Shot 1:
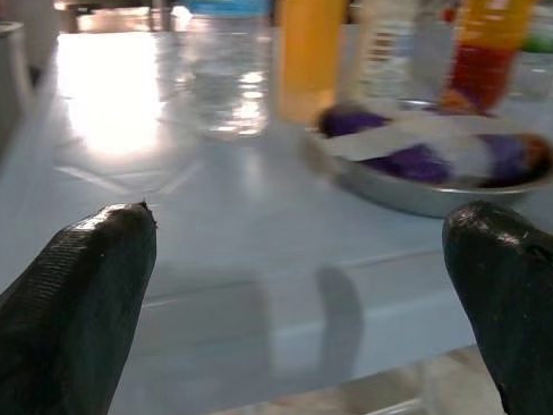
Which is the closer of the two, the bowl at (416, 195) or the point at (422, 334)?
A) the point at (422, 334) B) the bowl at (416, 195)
A
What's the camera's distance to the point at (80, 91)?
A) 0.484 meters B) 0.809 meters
A
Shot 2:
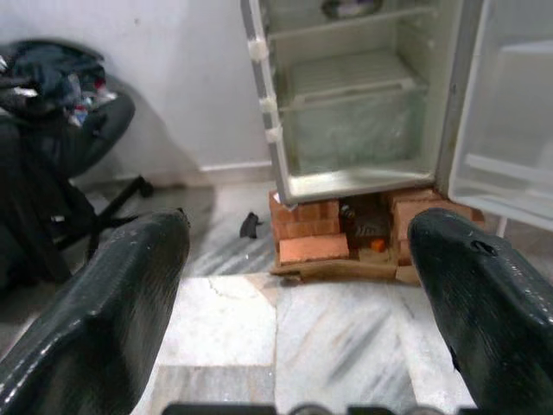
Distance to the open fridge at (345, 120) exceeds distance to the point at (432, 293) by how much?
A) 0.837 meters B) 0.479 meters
A
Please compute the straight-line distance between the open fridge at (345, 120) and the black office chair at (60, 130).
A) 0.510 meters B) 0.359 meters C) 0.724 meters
C
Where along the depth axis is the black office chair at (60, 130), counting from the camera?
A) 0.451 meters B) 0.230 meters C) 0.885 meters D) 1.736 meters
C
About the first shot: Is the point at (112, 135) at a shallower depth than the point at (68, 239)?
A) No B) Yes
A
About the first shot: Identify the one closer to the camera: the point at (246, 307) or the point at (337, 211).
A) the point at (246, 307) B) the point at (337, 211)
A
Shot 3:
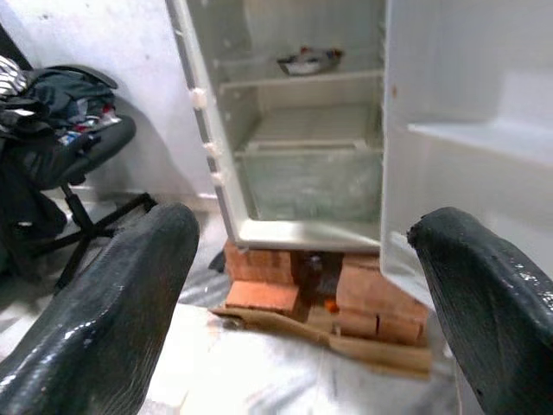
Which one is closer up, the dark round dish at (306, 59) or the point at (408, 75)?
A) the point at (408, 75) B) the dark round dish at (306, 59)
A
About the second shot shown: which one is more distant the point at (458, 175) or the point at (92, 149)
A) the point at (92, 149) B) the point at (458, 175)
A
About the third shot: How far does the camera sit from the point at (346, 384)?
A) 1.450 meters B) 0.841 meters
B
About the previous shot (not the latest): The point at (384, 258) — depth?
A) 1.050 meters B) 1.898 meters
A
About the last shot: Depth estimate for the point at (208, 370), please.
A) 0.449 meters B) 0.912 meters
B
